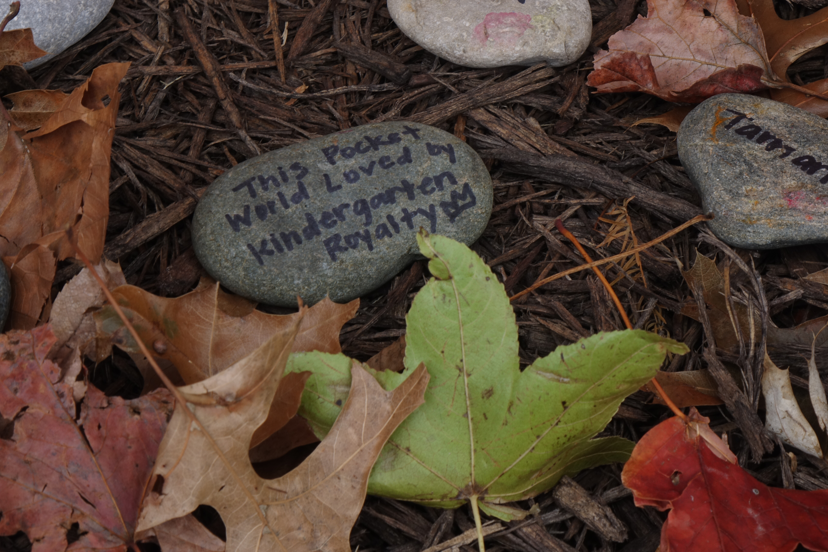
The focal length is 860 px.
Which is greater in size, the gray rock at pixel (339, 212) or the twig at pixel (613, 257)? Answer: the gray rock
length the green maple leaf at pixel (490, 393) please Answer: 11.8 cm
